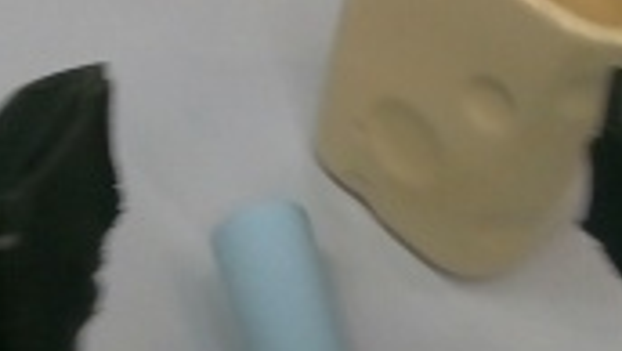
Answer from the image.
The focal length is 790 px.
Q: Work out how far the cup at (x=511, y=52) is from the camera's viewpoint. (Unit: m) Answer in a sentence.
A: It's 0.189 meters away.
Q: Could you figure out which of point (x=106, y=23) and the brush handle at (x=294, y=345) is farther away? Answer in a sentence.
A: The farther one is point (x=106, y=23).
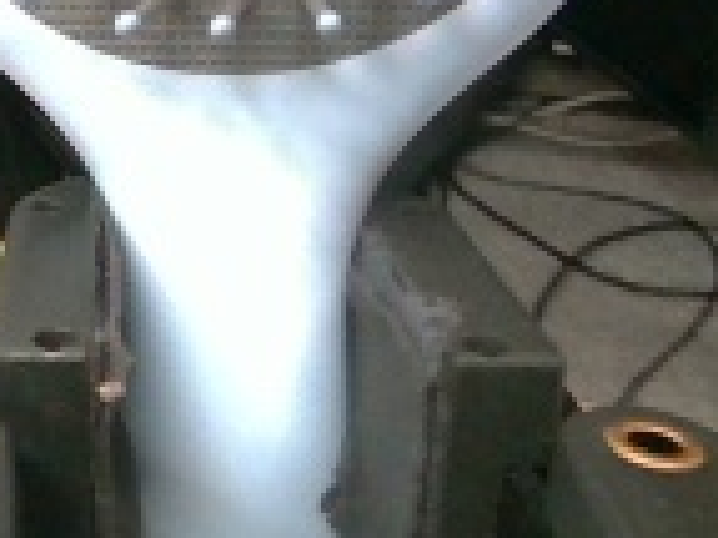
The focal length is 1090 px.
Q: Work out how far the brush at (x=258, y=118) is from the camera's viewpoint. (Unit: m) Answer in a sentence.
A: It's 0.089 meters away.
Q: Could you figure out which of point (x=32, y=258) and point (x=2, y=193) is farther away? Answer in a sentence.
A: The farther one is point (x=2, y=193).
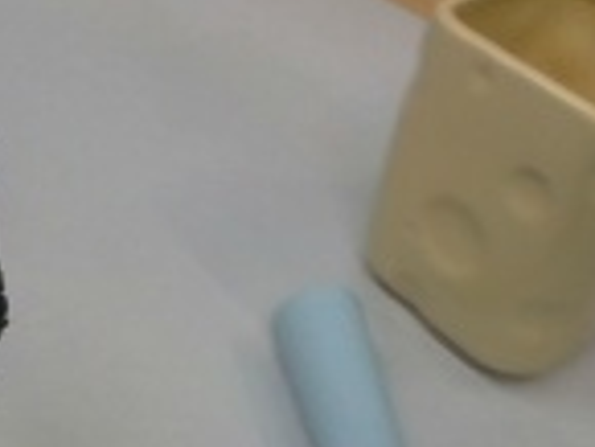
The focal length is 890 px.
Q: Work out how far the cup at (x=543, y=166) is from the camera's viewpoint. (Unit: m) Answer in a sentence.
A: It's 0.258 meters away.
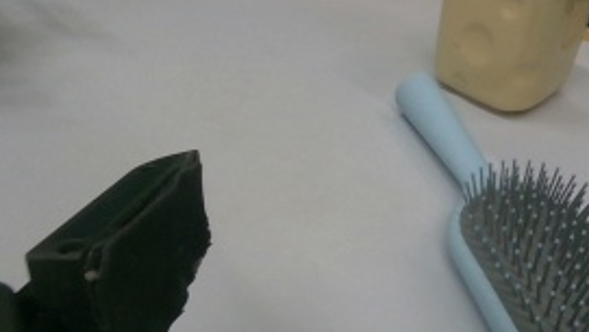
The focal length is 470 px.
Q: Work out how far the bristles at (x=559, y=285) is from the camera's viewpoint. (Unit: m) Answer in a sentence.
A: It's 0.175 meters away.
